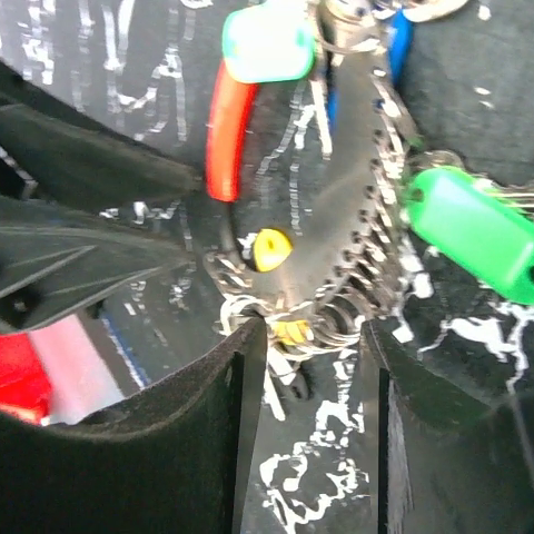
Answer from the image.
If the arm is centered on the green-tagged key at pixel (267, 30) and needs to be centered on the green key at pixel (510, 253), does it move right or left in the camera view?

Right.

When laying out callouts, which side of the green key at pixel (510, 253), right or left, is nearer the gripper?

Left.

